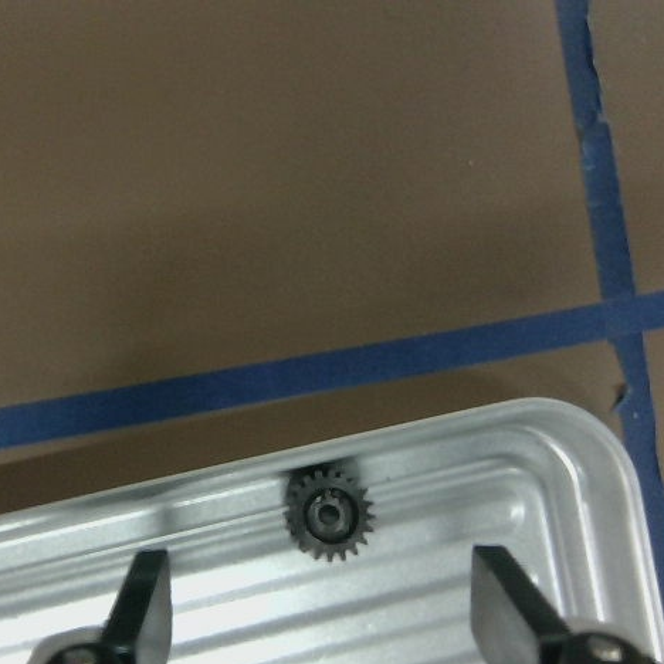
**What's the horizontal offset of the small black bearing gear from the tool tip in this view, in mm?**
right: 2

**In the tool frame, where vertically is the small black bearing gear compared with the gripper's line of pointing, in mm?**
up: 16

